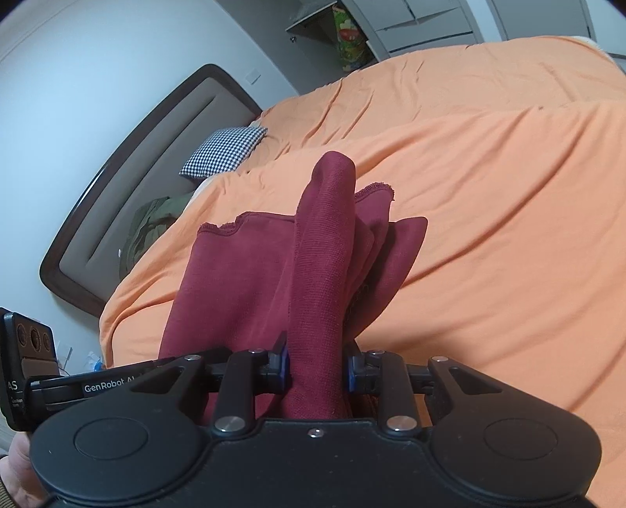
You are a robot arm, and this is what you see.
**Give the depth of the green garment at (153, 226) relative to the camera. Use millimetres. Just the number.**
1193

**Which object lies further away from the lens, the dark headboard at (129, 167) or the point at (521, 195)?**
dark headboard at (129, 167)

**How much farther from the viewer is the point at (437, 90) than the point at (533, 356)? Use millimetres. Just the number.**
592

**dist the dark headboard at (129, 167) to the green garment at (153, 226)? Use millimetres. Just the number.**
498

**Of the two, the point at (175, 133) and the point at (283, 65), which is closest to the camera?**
point at (175, 133)

